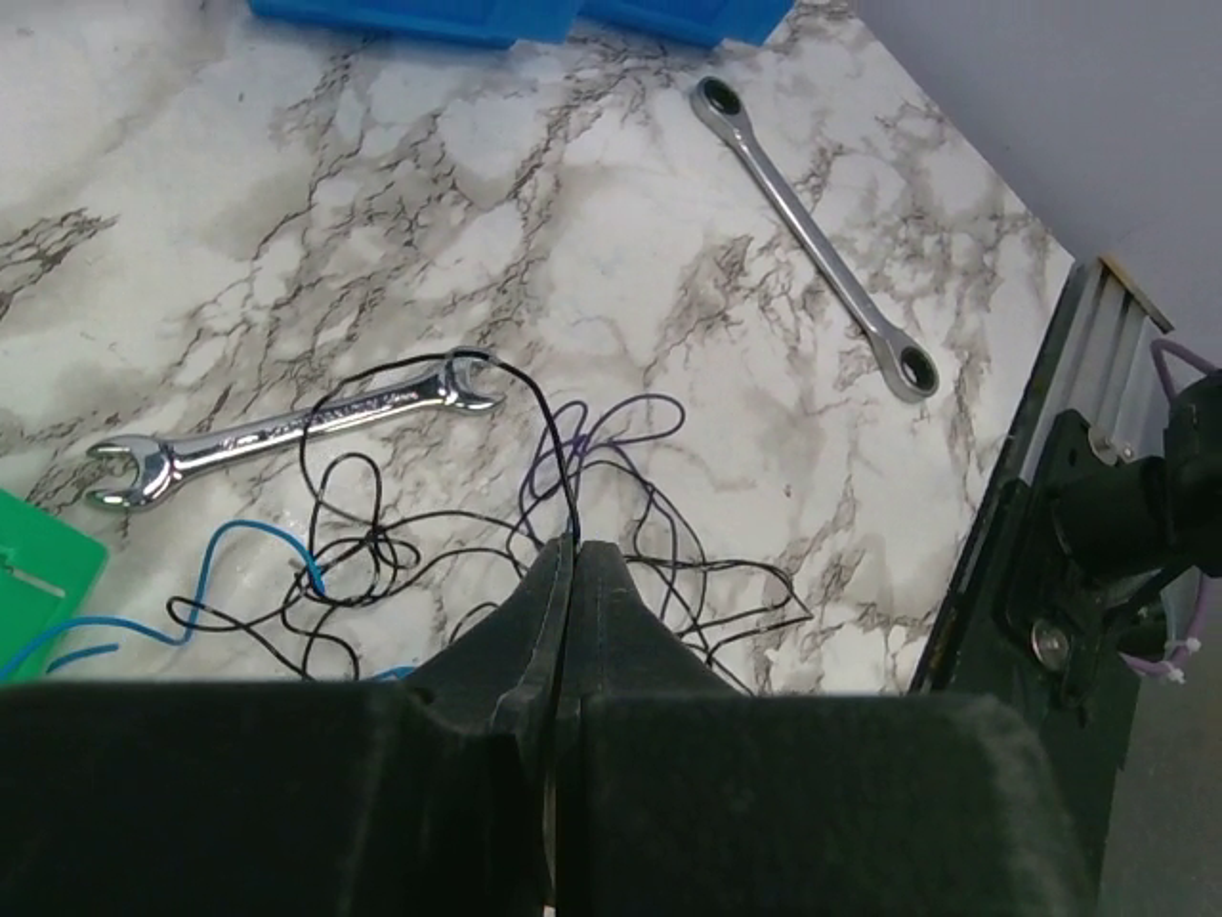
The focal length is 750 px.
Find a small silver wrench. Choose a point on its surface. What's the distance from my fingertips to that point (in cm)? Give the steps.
Where the fingertips would meet: at (584, 562), depth ≈ 14.9 cm
Small silver wrench: at (909, 373), depth ≈ 45.0 cm
Forward = object depth - fingertip depth = 45.0 - 14.9 = 30.1 cm
Right of the fingertips ≈ 18.3 cm
Down from the fingertips ≈ -7.5 cm
Distance = √(forward² + right² + down²) = √(30.1² + 18.3² + (-7.5)²) = 36.0 cm
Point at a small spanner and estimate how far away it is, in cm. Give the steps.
Pixel: (167, 463)
Opposite edges: (137, 470), (473, 391)
Apparent size = √((473 - 137)² + (470 - 391)²) = 345 px
Physical size ≈ 12.0 cm
Depth = focal length × physical size / apparent size = 750 × 12.0 / 345 = 26.1 cm
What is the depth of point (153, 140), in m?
0.28
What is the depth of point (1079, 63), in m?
0.55
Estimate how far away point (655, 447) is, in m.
0.34
